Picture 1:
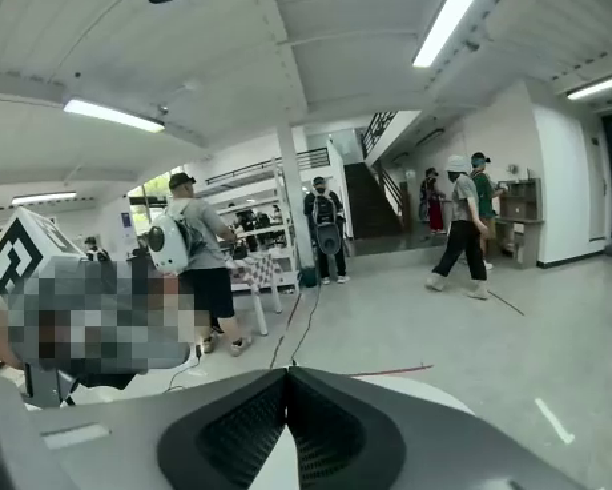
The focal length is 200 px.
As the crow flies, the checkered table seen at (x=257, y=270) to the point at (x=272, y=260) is 1.4 feet.
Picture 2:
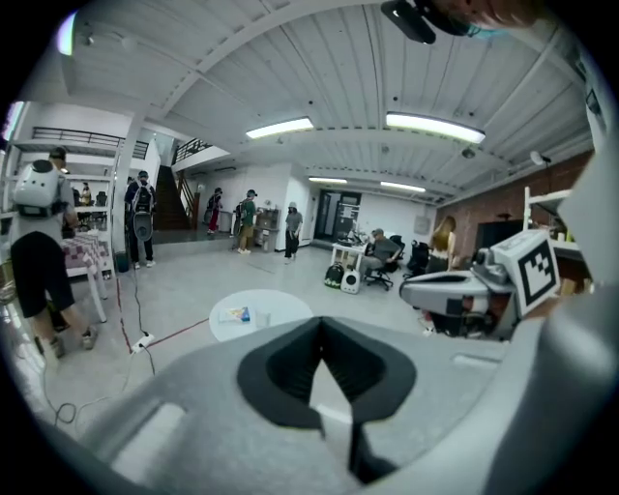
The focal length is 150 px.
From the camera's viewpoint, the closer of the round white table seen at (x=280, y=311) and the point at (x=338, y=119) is the round white table seen at (x=280, y=311).
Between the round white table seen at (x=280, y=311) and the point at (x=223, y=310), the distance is 0.9 feet.
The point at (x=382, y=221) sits 18.8 feet from the camera.
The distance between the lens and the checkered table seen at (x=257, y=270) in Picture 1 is 6.4 feet.
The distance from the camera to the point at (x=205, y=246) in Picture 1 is 4.9 feet.
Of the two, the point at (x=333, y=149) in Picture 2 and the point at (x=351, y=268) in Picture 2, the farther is the point at (x=333, y=149) in Picture 2.
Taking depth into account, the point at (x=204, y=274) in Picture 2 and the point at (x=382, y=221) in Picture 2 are 20.1 feet apart.
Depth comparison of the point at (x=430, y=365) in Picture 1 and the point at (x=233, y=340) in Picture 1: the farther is the point at (x=233, y=340) in Picture 1.
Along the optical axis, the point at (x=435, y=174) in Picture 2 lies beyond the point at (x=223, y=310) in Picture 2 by 7.6 feet.
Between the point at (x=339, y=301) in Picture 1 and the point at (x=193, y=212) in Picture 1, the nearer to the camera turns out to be the point at (x=193, y=212) in Picture 1.
